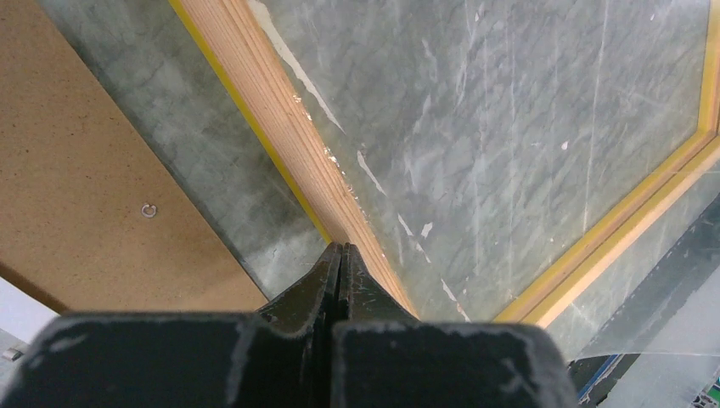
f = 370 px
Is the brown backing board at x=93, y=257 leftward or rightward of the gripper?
Left.
